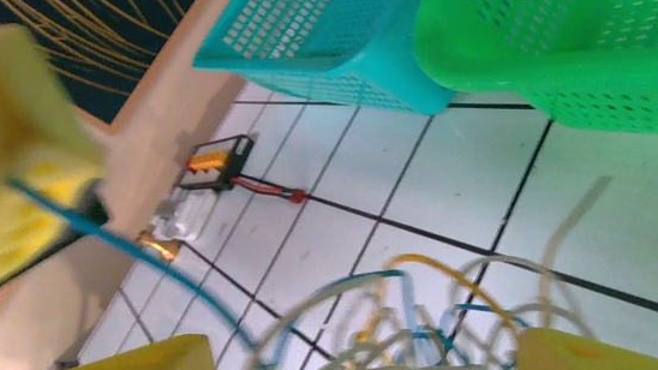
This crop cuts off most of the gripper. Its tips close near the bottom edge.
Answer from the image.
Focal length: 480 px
Is the tool tip left of the green basket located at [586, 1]? Yes or no?
Answer:
yes
remaining TCP advance to the green basket?
Answer:
25.0 centimeters
